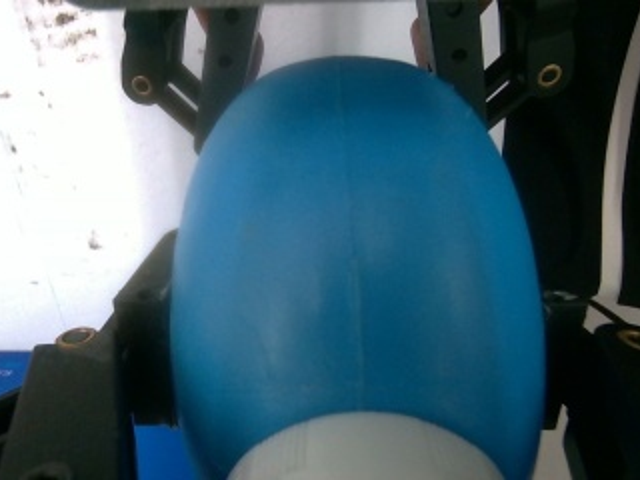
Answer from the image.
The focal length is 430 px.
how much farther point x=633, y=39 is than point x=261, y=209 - 8.9 inches
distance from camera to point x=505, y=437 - 2.5 inches
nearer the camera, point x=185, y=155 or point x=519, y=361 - point x=519, y=361
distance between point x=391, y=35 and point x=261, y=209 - 7.8 inches
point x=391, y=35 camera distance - 9.0 inches
